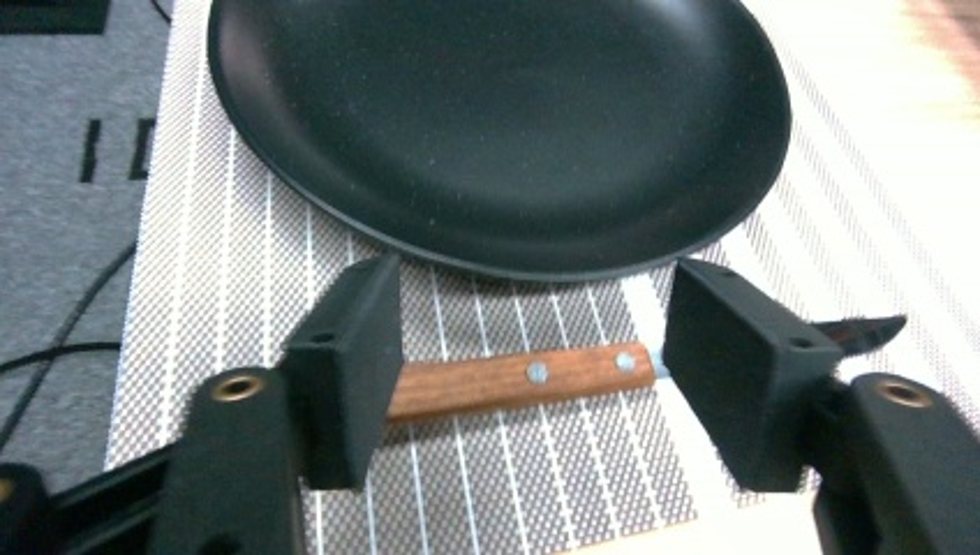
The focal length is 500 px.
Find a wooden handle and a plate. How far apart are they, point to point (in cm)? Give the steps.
Wooden handle: at (521, 378), depth ≈ 14.0 cm
Plate: at (498, 119), depth ≈ 19.3 cm
Gap in the image plane ≈ 8.9 cm
Depth gap = 19.3 − 14.0 = 5.3 cm
Total distance = √(gap in the image plane² + depth gap²) = √(8.9² + 5.3²) = 10.4 cm
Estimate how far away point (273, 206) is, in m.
0.17
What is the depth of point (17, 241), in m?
0.78
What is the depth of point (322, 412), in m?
0.07
